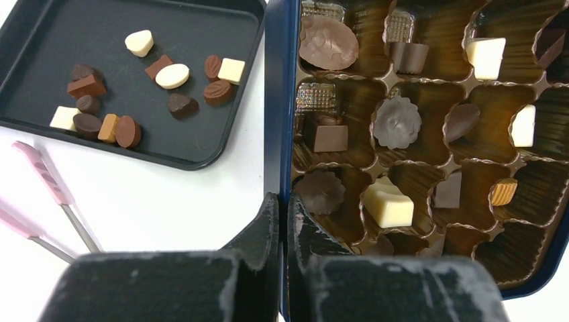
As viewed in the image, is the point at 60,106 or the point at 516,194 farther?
the point at 60,106

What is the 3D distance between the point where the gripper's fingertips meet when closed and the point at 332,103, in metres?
0.06

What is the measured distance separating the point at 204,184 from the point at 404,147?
22.0 centimetres

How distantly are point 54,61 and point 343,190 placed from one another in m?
0.43

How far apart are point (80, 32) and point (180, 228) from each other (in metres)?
0.31

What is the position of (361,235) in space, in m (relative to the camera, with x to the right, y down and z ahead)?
(0.041, 0.041, 0.163)

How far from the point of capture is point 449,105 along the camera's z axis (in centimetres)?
15.9

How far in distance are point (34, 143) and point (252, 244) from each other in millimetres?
404

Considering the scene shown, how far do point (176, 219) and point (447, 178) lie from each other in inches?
10.34

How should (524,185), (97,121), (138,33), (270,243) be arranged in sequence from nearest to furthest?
1. (270,243)
2. (524,185)
3. (97,121)
4. (138,33)

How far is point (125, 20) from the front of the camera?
393mm

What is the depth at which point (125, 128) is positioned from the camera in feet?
1.07

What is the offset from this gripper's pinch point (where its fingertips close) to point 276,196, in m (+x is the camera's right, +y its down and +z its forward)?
(-0.004, -0.003, -0.016)

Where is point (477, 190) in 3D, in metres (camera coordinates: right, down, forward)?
(0.119, 0.018, 0.183)

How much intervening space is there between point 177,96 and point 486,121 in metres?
0.30

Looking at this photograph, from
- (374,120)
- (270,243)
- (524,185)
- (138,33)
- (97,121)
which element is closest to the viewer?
(270,243)

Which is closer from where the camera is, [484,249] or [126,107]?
[484,249]

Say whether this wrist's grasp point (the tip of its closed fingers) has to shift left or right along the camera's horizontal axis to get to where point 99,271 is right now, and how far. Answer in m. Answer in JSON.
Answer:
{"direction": "left", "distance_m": 0.020}

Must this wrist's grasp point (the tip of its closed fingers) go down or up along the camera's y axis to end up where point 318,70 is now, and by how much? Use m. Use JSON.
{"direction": "up", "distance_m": 0.065}

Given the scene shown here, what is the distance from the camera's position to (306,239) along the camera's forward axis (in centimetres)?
8.8

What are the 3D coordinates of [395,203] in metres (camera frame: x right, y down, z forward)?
(0.061, 0.024, 0.166)

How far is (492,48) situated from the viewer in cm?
15.0

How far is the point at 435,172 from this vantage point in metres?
0.17

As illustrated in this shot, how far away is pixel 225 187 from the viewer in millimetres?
317

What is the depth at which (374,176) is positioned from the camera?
0.16m

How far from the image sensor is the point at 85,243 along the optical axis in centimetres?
30.4

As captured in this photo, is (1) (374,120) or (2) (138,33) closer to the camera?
(1) (374,120)
